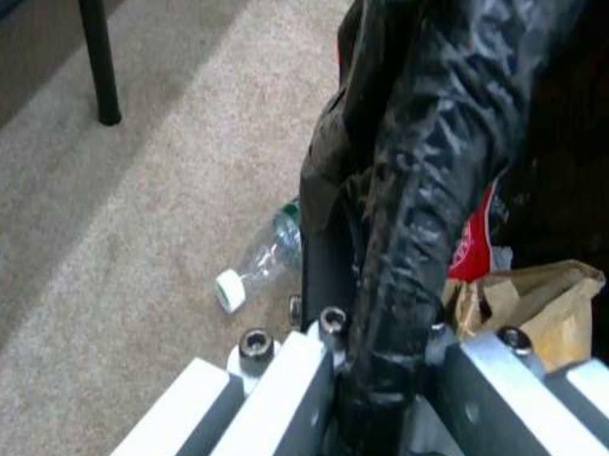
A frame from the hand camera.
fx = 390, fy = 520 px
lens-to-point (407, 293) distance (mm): 78
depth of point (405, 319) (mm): 79
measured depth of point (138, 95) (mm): 552
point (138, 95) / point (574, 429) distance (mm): 584
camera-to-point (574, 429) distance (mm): 65
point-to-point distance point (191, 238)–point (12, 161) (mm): 214
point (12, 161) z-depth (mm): 460
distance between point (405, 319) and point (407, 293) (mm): 4
